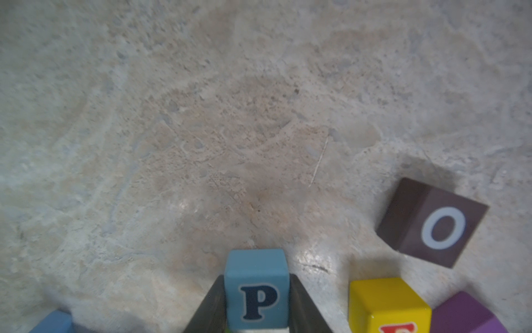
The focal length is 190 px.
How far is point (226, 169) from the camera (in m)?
0.087
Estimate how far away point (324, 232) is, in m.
0.093
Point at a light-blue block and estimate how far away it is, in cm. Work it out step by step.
Pixel: (257, 275)
Opposite edges: (225, 290), (289, 288)
Size in the image = √((289 − 225)² + (290 − 288)²) = 64 px
True size ≈ 2.7 cm
Distance = focal length × true size / size in the image = 190 × 2.7 / 64 = 8.0 cm
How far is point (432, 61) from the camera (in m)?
0.076
